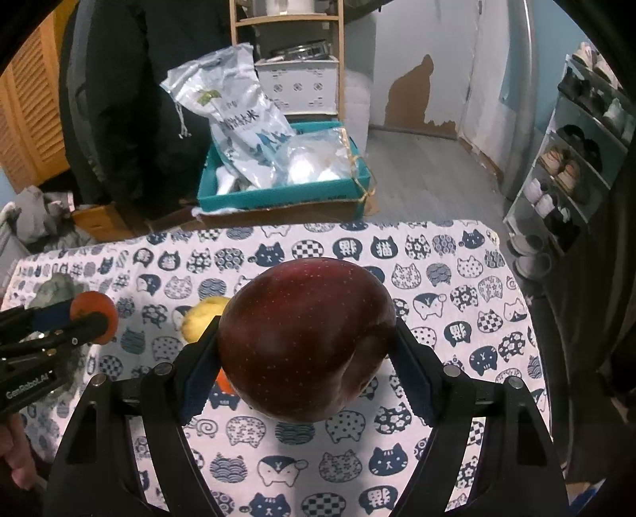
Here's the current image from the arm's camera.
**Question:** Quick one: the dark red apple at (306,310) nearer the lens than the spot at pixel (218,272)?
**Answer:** Yes.

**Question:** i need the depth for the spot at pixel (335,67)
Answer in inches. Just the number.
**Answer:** 19.4

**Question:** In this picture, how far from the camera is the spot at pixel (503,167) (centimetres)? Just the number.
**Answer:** 107.8

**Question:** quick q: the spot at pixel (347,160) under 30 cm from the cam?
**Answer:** No.

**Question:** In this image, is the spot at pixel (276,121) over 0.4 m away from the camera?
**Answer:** Yes.

